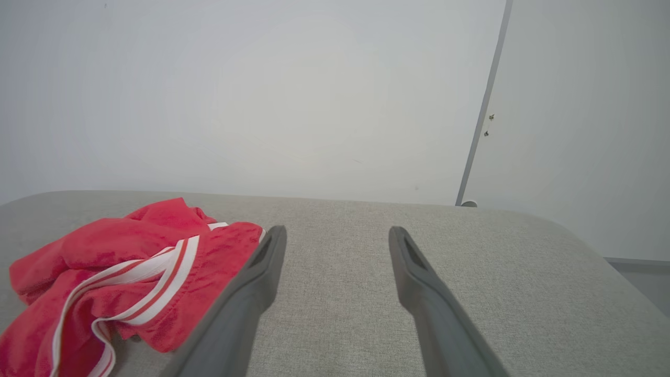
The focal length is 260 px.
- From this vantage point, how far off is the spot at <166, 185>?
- It's roughly 676 millimetres from the lens.
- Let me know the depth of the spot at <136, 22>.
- Maybe 496 millimetres.
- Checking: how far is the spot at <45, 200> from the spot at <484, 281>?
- roughly 750 millimetres
